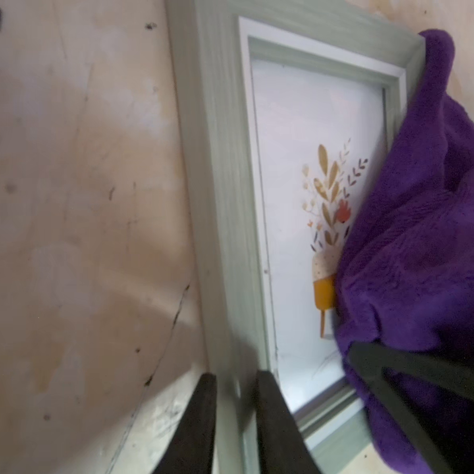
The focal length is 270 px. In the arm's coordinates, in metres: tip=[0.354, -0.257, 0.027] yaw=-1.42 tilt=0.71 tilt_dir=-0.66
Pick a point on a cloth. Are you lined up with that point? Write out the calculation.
Cloth: at (445, 247)
Where the gripper would land if lowered vertically: (231, 386)
Offset right in the image ≈ 0.100 m
Offset up in the image ≈ 0.045 m
Image right, in the arm's axes = (cos(yaw), sin(yaw)) = (cos(-1.42), sin(-1.42)) = (0.150, -0.989)
Image up, in the arm's axes = (-sin(yaw), cos(yaw)) = (0.989, 0.150)
Move = offset right * image right + offset up * image up = 0.100 * (0.150, -0.989) + 0.045 * (0.989, 0.150) = (0.060, -0.092) m
Target = tip + move = (0.354, -0.257) + (0.060, -0.092) = (0.414, -0.349) m
Length of the move = sqrt(0.060^2 + (-0.092)^2) = 0.110 m
Lined up (within 0.02 m)? 0.110 >= 0.02, so no
